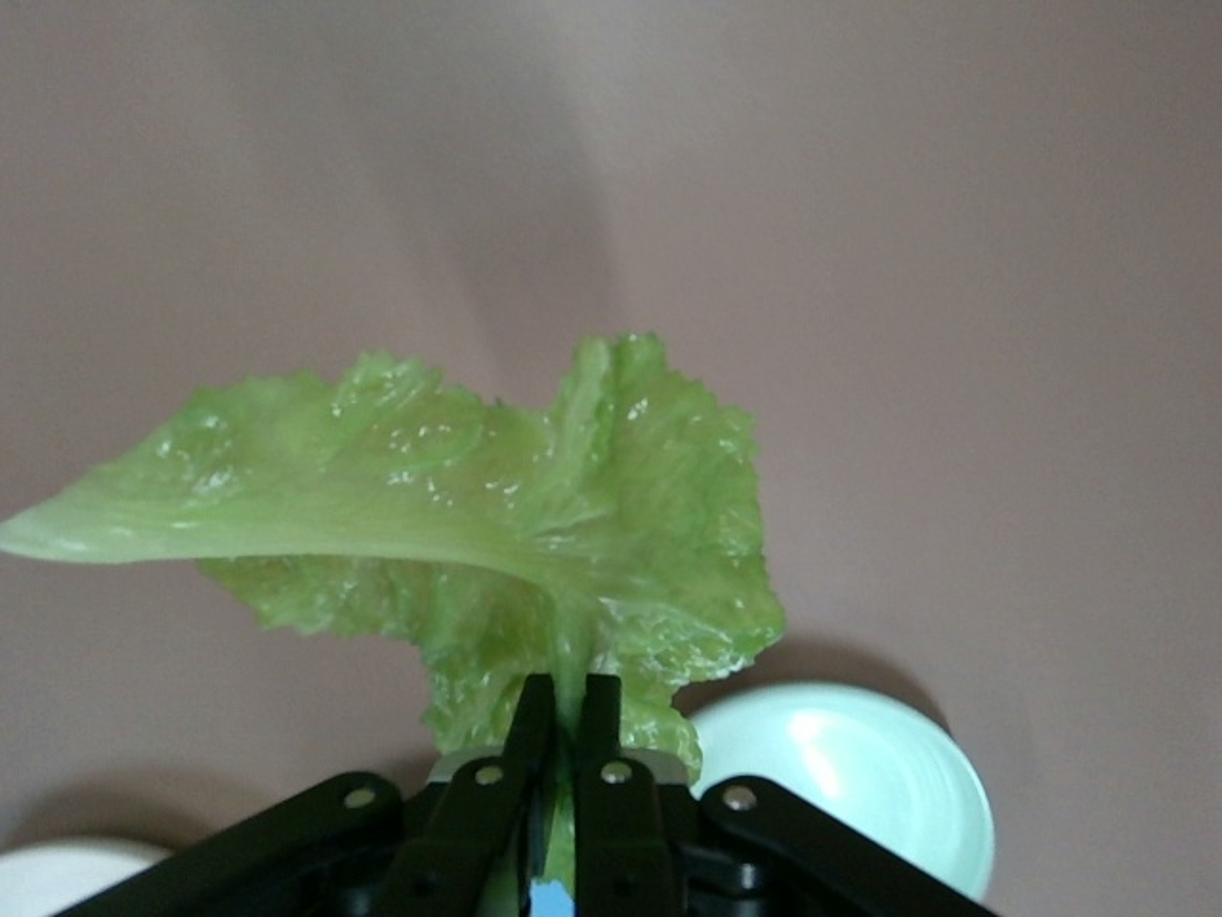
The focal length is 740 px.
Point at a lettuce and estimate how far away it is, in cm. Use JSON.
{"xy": [569, 539], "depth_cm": 13.6}
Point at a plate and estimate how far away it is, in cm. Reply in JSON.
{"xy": [842, 746], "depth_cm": 39.1}
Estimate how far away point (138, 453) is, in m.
0.14
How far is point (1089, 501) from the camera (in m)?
0.37
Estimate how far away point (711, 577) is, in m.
0.15
